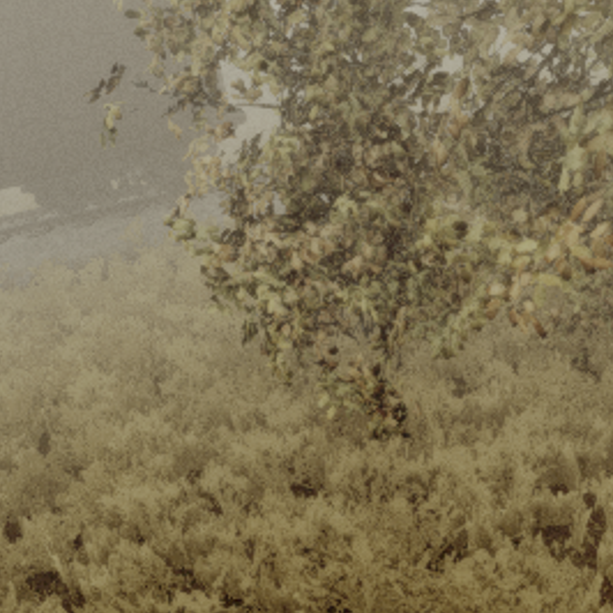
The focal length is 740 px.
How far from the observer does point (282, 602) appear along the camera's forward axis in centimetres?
465

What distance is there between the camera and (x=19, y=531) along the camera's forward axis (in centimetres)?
631

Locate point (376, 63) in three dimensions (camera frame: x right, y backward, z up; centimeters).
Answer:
(53, -664, 192)

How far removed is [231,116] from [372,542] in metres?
11.9

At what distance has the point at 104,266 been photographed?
13.6 metres

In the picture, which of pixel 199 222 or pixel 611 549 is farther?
pixel 199 222

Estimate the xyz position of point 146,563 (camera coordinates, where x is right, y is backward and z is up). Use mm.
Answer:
(-1223, -5272, -1965)

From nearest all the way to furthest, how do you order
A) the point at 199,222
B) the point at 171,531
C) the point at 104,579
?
the point at 104,579 → the point at 171,531 → the point at 199,222

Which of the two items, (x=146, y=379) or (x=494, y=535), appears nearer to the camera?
(x=494, y=535)

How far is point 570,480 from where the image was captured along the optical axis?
5.66 meters

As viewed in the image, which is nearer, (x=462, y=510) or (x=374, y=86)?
(x=462, y=510)

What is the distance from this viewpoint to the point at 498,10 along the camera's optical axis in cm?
609

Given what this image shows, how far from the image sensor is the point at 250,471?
243 inches

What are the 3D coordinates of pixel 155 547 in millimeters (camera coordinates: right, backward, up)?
(-1184, -5442, -1893)

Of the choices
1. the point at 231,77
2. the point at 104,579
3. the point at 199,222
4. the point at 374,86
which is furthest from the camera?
the point at 231,77

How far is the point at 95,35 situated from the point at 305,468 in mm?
10248

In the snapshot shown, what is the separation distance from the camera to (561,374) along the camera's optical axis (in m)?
6.45

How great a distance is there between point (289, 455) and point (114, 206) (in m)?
10.7

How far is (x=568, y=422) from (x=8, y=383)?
6.65 metres

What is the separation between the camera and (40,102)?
13.9 meters

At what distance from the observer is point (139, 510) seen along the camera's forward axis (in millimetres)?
5626

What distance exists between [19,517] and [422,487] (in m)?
3.48

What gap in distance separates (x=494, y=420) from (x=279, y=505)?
2145 mm
